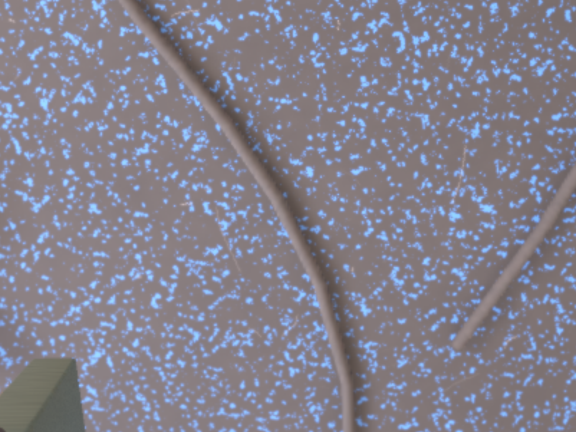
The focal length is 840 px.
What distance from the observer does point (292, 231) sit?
0.991 ft

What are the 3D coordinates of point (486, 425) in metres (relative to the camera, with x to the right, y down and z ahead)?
(0.078, 0.083, 0.327)

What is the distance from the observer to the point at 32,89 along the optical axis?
0.979 ft

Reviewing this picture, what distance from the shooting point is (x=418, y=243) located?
0.305m

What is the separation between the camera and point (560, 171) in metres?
0.292

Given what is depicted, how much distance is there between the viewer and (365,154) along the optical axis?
296mm

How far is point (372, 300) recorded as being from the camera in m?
0.314

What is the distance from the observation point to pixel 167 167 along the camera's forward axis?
0.996 ft

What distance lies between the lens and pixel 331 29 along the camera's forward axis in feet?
0.927

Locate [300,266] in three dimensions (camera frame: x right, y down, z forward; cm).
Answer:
(0.5, 1.9, 31.2)

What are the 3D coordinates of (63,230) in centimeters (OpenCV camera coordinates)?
(-8.2, 0.5, 31.5)

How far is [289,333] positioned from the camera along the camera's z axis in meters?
0.321
